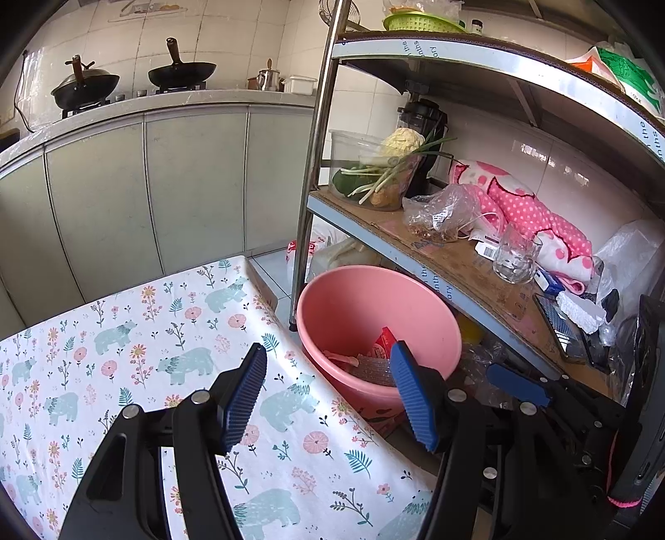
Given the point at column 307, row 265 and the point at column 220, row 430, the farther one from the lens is the point at column 307, row 265.
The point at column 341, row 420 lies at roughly 21 cm from the camera.
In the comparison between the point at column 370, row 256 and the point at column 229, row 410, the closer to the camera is the point at column 229, row 410.
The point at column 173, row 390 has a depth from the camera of 20 cm.
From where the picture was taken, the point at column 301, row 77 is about 77 cm away.
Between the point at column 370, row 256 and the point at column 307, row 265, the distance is 19 cm.
